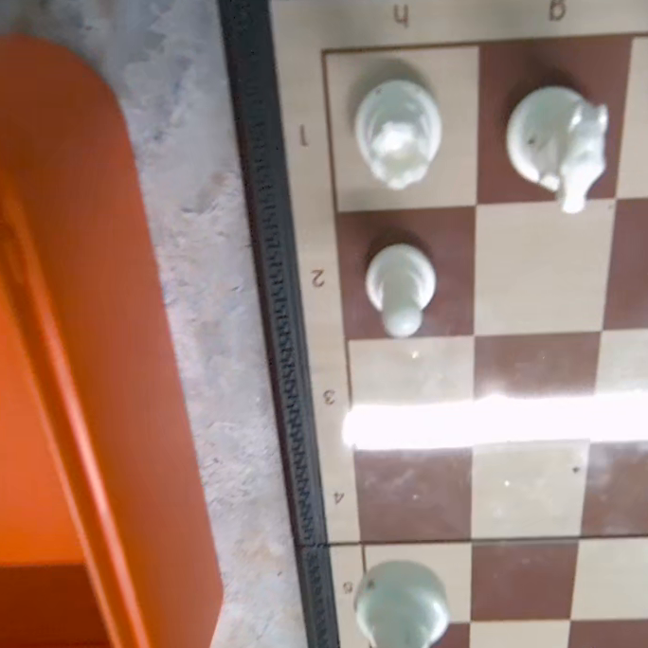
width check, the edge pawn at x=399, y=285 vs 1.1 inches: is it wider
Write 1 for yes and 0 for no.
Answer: 0
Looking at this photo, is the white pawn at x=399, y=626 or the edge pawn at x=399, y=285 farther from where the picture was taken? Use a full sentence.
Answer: In this photo, of the white pawn at x=399, y=626 and the edge pawn at x=399, y=285, the more distant one is the edge pawn.
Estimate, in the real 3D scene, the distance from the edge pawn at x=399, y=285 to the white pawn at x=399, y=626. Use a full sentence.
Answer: The segment joining the edge pawn at x=399, y=285 and the white pawn at x=399, y=626 has a length of 66 millimeters.
